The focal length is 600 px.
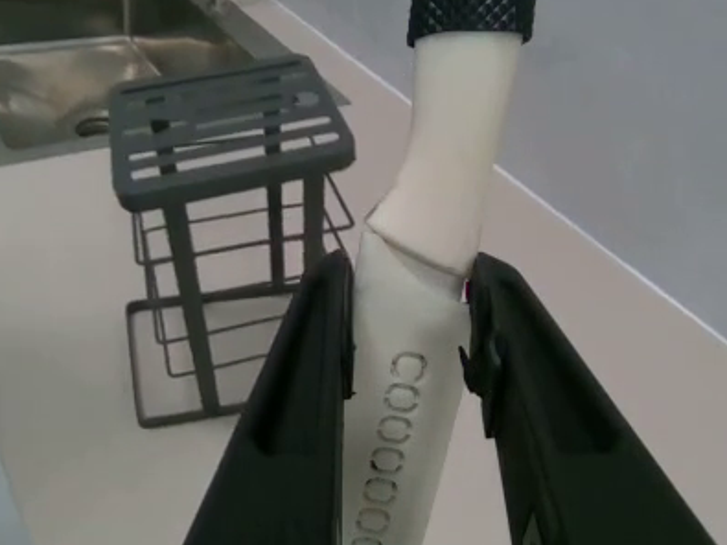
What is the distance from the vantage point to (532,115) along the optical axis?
2.160 feet

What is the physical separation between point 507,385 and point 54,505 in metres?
0.353

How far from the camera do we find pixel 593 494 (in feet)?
0.235

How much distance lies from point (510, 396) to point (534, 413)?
11 millimetres

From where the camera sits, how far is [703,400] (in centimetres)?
48.8

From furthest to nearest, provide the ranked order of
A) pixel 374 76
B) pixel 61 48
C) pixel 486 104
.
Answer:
pixel 61 48, pixel 374 76, pixel 486 104

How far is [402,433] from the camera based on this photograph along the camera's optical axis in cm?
12.7

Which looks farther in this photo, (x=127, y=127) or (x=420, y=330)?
(x=127, y=127)

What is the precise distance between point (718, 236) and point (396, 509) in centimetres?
51.7

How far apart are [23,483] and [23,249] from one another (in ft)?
0.724

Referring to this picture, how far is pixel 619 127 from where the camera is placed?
1.908 ft

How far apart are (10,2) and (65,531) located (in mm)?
1009

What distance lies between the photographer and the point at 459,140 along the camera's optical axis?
11.2cm

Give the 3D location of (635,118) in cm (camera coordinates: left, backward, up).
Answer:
(-25.9, -56.5, 14.6)

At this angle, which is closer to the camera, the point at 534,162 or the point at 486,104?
the point at 486,104

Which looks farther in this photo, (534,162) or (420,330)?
(534,162)

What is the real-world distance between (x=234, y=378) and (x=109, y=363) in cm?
9.1

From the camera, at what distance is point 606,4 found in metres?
0.552

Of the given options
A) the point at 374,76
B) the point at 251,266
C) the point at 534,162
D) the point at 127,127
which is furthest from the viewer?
the point at 374,76

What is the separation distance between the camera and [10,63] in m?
1.034

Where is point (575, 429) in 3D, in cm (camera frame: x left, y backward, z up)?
(-3.1, -8.6, -2.3)

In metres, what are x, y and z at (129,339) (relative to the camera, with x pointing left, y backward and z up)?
(0.176, -0.449, -0.051)

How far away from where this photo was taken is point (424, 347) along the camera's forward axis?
0.394 feet
